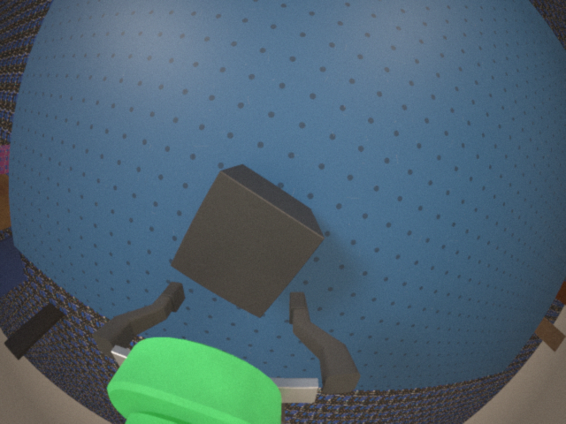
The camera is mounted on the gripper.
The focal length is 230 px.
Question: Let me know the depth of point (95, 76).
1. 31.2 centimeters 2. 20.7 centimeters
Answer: 2

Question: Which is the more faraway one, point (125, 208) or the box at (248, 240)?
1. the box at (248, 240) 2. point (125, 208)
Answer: 2

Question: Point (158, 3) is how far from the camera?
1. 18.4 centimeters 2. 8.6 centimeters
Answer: 1

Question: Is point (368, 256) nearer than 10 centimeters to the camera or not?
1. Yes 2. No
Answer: 2

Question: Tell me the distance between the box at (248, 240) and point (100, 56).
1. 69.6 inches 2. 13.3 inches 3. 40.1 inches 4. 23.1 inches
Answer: 2

